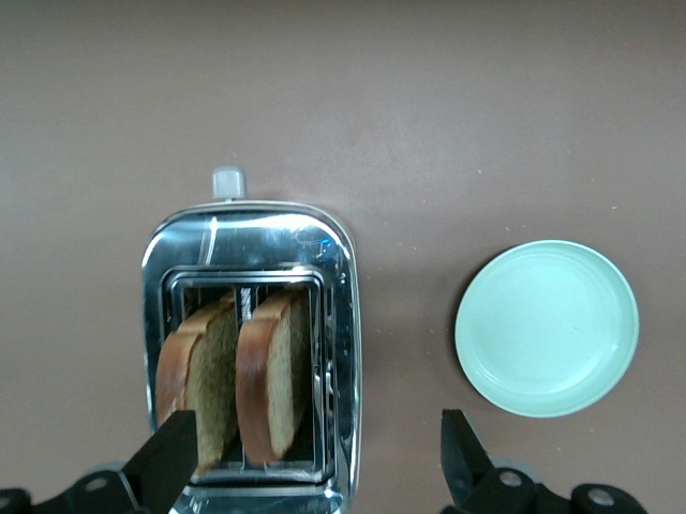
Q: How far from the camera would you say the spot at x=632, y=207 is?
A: 461 millimetres
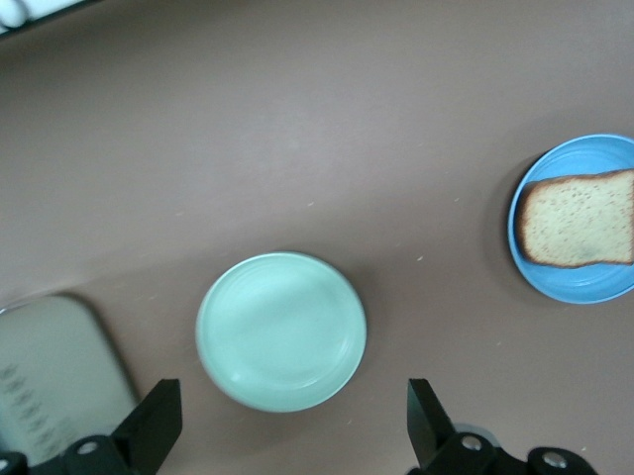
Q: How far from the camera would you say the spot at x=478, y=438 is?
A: 105 millimetres
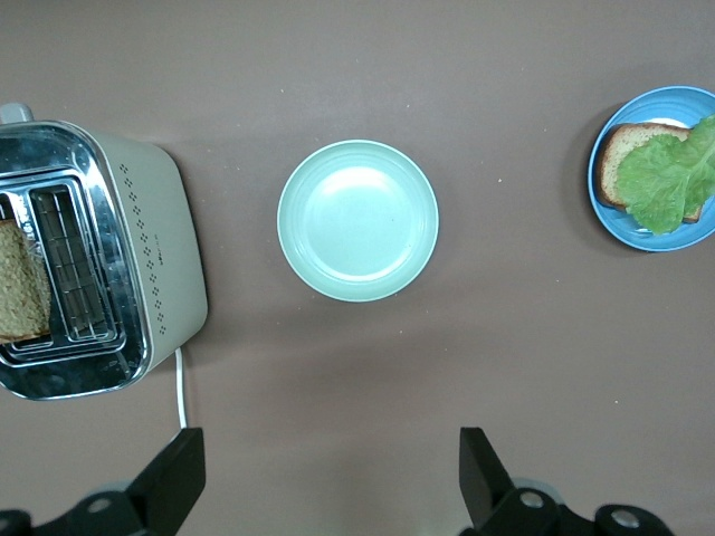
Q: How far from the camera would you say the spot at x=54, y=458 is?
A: 613 millimetres
